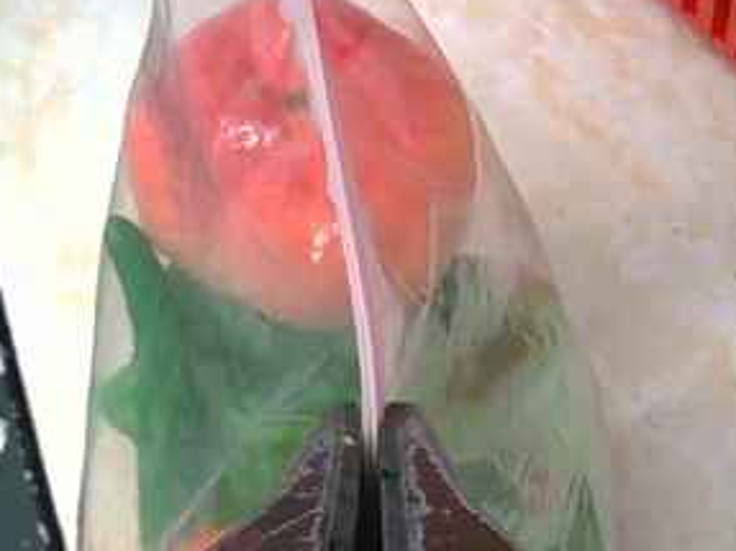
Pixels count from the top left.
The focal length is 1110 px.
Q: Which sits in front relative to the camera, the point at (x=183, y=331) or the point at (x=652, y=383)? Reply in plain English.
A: Measured from the camera, the closer of the point at (x=183, y=331) and the point at (x=652, y=383) is the point at (x=183, y=331).
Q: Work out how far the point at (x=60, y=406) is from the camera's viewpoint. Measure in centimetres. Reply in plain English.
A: The point at (x=60, y=406) appears at a camera distance of 45 cm.
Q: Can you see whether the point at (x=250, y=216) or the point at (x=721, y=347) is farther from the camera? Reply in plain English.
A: Looking at the point at (x=250, y=216) and the point at (x=721, y=347), the one further back is the point at (x=721, y=347).
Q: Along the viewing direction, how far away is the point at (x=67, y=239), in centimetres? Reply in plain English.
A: The estimated depth of the point at (x=67, y=239) from the camera is 47 cm.
